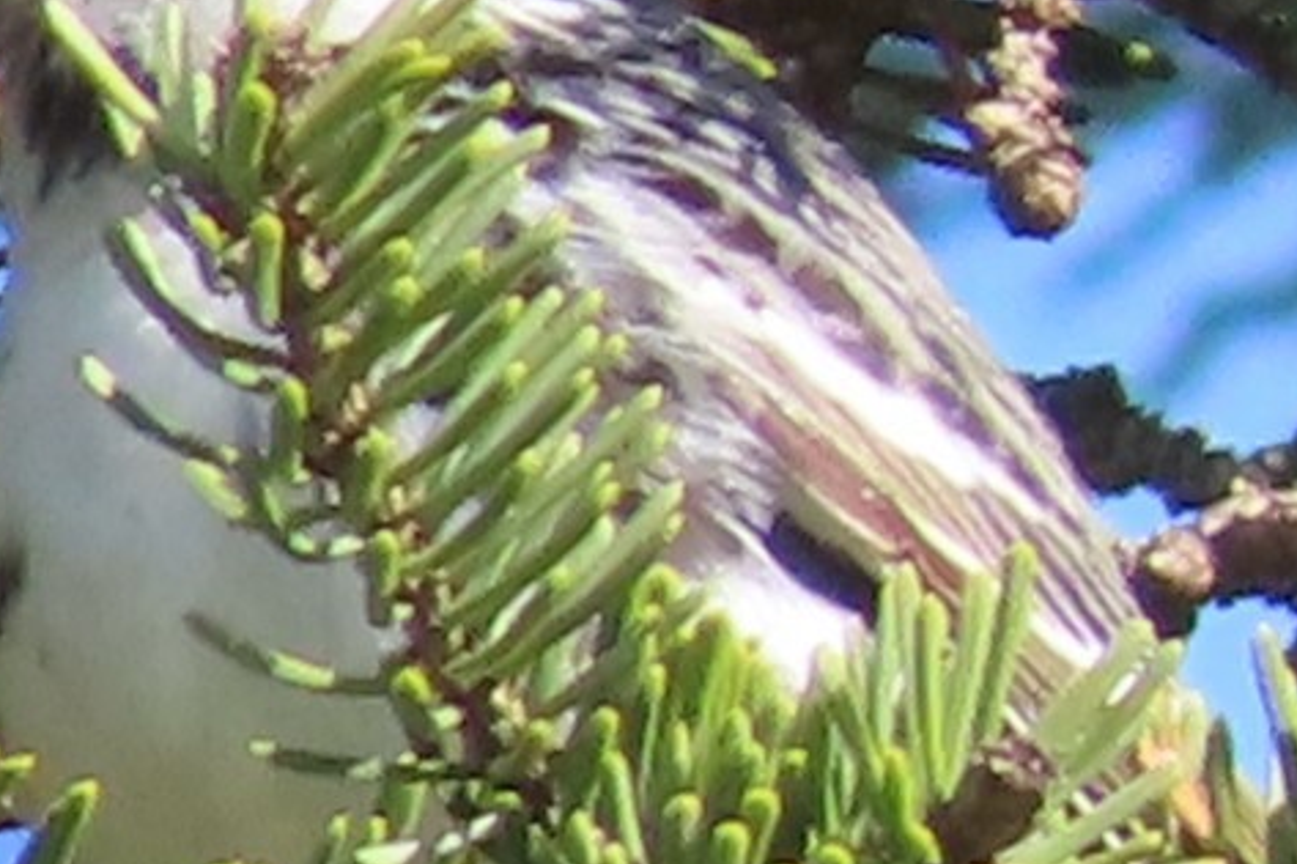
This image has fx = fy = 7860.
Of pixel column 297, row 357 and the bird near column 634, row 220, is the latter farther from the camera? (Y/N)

Y.

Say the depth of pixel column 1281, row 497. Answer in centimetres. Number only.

26.6

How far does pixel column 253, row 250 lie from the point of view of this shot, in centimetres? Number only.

19.8

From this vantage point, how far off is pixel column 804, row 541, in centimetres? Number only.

27.2

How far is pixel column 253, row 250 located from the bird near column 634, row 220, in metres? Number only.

0.087

